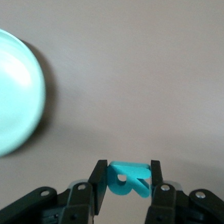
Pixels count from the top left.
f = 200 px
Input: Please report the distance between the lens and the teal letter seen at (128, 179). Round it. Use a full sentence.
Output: The photo places the teal letter seen at (128, 179) at a depth of 6 inches.
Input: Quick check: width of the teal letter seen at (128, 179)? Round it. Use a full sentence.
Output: From the image, the width of the teal letter seen at (128, 179) is estimated at 1 inch.
